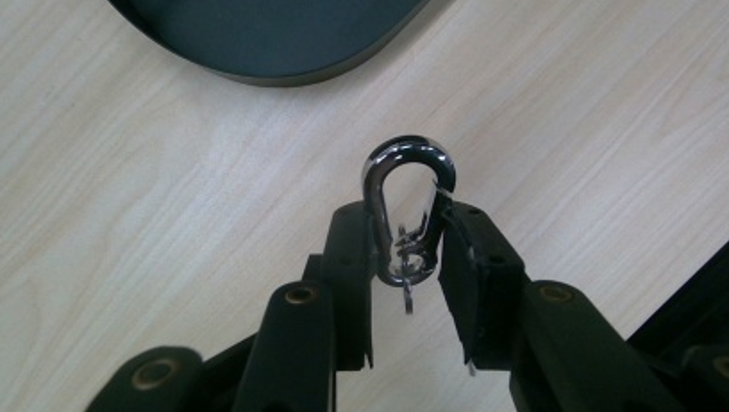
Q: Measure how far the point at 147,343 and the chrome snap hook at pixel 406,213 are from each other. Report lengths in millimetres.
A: 148
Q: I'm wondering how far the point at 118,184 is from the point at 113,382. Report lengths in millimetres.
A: 159
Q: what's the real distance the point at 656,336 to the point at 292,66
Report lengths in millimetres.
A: 242
